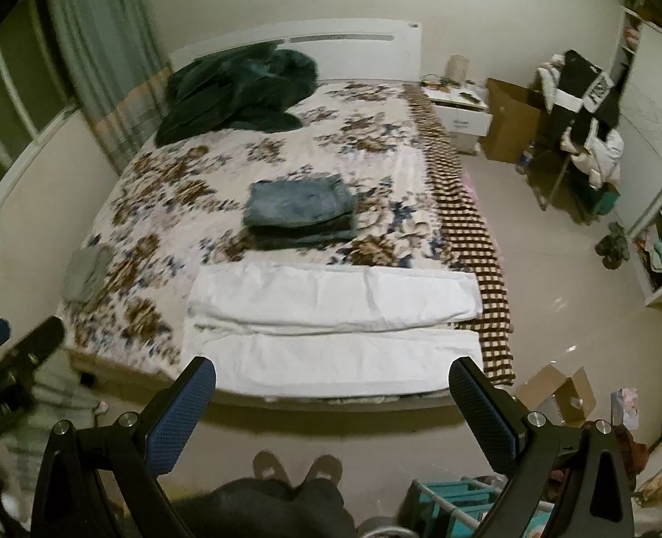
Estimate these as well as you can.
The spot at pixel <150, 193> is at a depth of 44 inches.
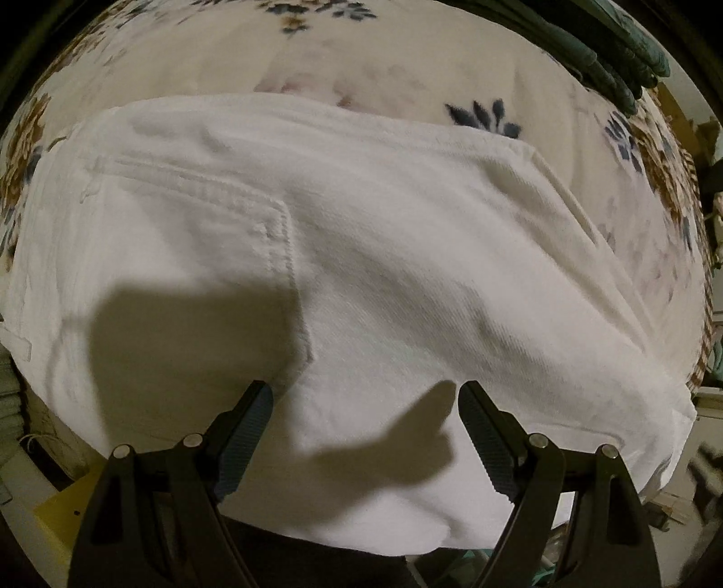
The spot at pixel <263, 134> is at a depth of 4 inches.
